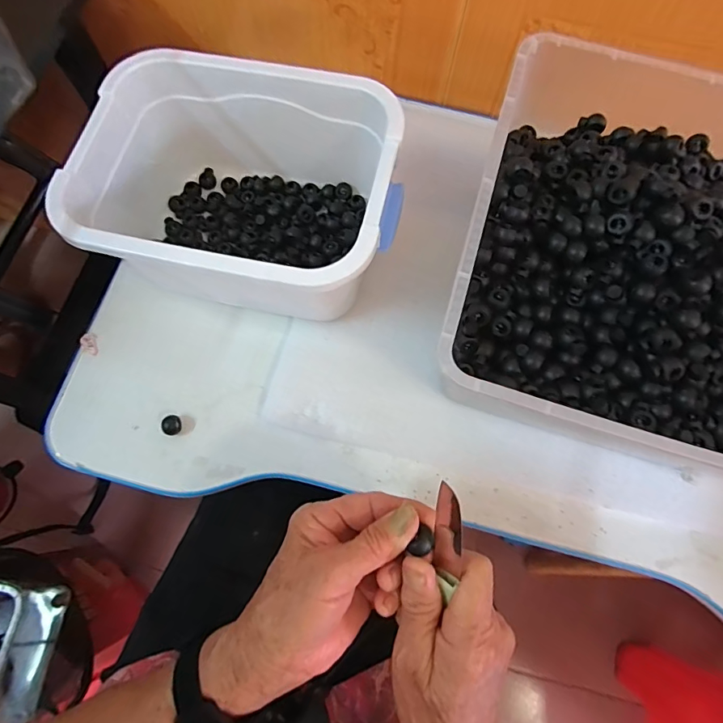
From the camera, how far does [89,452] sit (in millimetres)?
408

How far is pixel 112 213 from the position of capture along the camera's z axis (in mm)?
405

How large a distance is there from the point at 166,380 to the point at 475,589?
326 millimetres

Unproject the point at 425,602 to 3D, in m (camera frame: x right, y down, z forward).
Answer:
(0.037, 0.137, 0.260)

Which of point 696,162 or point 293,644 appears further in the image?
point 696,162

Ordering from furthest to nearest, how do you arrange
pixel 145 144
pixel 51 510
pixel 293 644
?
1. pixel 51 510
2. pixel 145 144
3. pixel 293 644

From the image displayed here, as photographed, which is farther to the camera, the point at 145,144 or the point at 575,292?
the point at 145,144

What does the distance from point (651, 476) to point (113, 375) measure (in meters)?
0.497

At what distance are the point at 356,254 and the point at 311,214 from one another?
154 millimetres

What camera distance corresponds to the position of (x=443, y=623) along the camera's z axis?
25.9 cm

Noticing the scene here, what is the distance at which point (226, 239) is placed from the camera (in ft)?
1.495

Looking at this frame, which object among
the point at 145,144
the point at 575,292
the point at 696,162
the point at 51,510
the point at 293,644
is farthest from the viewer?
the point at 51,510

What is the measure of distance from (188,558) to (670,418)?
448mm

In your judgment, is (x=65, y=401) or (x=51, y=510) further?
(x=51, y=510)

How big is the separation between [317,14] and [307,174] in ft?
0.527

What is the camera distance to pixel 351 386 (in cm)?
42.2

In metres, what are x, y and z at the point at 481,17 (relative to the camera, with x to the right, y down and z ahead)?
(0.114, -0.326, 0.432)

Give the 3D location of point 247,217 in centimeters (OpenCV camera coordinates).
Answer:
(-11.4, -14.4, 45.6)

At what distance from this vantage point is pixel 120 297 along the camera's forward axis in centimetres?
45.3

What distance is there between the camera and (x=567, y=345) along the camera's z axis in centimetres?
31.5

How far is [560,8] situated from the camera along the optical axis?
1.335 ft

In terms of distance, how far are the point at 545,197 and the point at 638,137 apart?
0.369ft

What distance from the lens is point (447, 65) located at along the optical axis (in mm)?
486
